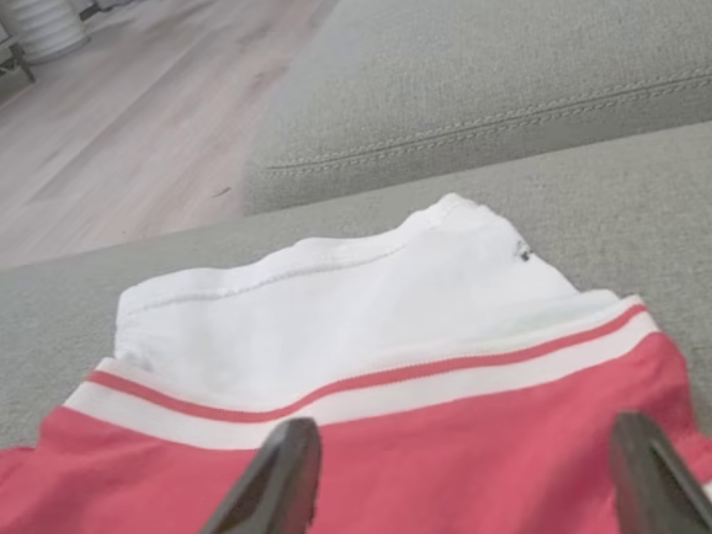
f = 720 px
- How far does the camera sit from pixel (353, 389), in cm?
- It's about 17.5 centimetres away.
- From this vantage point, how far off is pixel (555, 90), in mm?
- It's about 454 millimetres away.
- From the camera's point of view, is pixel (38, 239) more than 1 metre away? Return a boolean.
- true
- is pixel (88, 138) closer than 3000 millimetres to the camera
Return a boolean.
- true
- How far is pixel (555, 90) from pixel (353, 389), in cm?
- Roughly 33.5 centimetres in a straight line.
